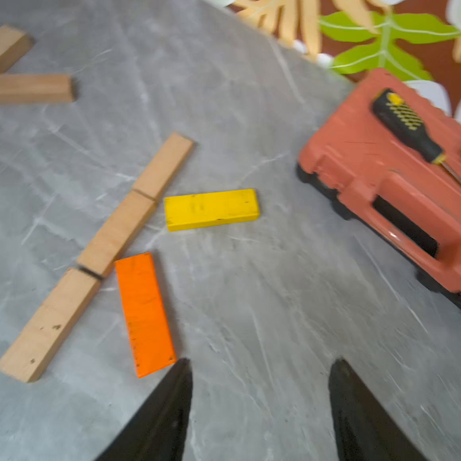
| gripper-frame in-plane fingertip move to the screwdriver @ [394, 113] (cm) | right 14.2, up 5.6 |
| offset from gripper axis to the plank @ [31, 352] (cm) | left 16.4, down 7.6 |
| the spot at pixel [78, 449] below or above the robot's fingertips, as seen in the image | below |
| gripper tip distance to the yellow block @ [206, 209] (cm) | 18.9 |
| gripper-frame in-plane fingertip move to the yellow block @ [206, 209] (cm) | left 5.4, down 2.1 |
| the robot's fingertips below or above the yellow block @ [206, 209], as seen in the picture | below |
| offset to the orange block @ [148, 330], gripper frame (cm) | left 9.1, down 8.2, forward 9.3 |
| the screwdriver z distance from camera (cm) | 28.5 |
